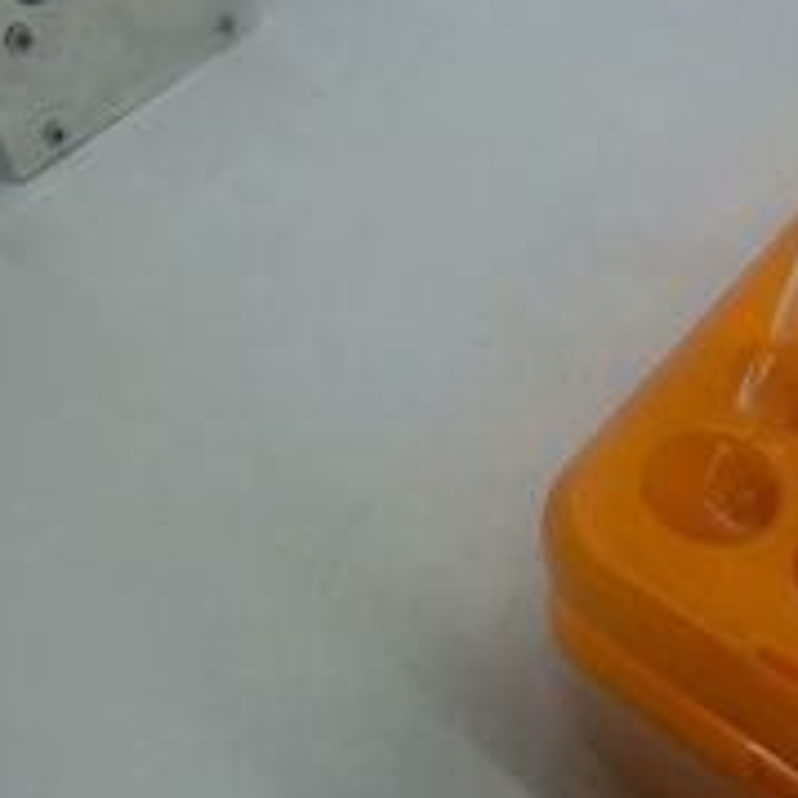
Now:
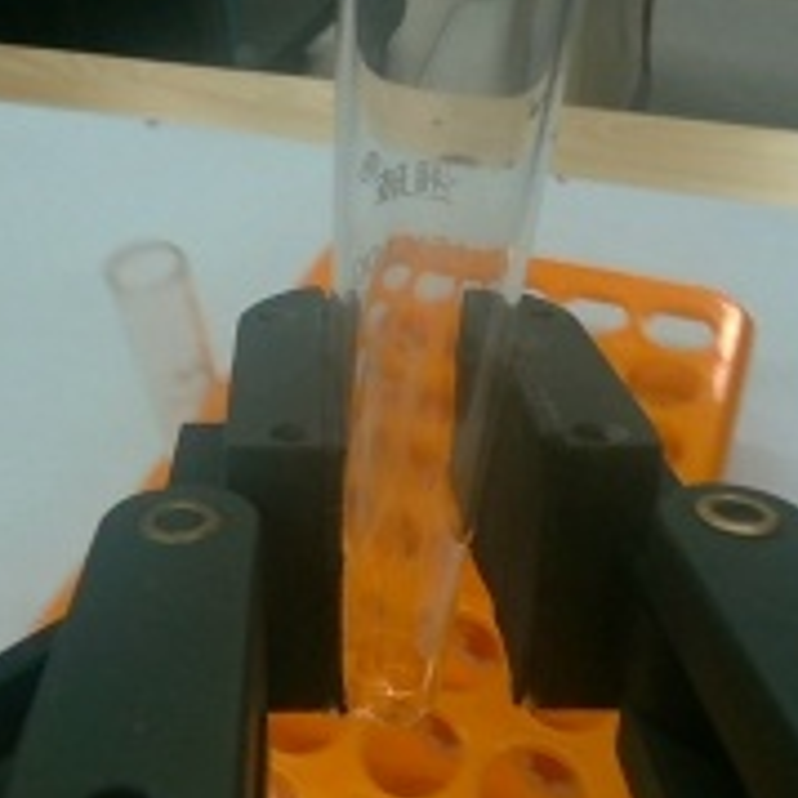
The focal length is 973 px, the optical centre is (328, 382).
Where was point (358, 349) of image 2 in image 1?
moved
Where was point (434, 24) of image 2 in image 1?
moved
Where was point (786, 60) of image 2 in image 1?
out of view
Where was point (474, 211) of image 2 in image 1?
moved
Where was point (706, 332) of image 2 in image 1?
out of view
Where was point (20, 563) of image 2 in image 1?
[639, 199]
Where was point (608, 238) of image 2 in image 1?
out of view
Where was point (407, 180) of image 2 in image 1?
out of view
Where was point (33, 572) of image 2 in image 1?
[658, 210]
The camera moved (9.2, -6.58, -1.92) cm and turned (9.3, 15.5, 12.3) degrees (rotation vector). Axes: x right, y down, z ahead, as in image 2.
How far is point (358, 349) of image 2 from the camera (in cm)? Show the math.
Match in image 1: it moved, so can't triangulate
Depth: about 7.9 cm
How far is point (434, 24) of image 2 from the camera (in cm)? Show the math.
Match in image 1: it moved, so can't triangulate
Depth: about 6.2 cm
